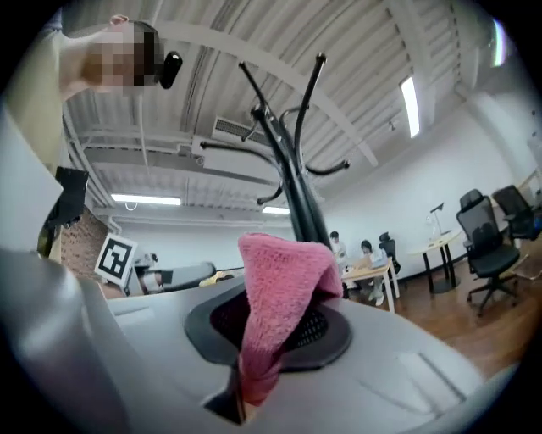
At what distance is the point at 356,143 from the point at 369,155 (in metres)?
0.484

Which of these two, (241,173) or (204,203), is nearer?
(241,173)

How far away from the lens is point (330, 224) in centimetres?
348.3

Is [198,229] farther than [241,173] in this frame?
Yes

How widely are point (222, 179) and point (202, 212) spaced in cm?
150.5

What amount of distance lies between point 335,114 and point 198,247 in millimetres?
3881

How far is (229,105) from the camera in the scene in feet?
4.079

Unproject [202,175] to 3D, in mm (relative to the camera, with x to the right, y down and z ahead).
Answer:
(-1098, -619, 1865)

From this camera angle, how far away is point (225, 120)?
3.978 feet

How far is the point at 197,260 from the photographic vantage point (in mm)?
2868

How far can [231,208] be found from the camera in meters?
3.672

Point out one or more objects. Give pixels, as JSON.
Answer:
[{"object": "pole", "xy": [291, 199]}, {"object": "cloth", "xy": [277, 297]}]

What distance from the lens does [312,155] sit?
2.322 meters

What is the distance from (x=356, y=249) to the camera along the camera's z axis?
2.776m

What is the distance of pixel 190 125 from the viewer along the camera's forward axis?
51.81 inches

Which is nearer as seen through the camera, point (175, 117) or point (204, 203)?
point (175, 117)

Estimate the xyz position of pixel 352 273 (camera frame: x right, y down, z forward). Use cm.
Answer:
(132.8, 97.6, 177.9)

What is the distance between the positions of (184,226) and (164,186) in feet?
4.048
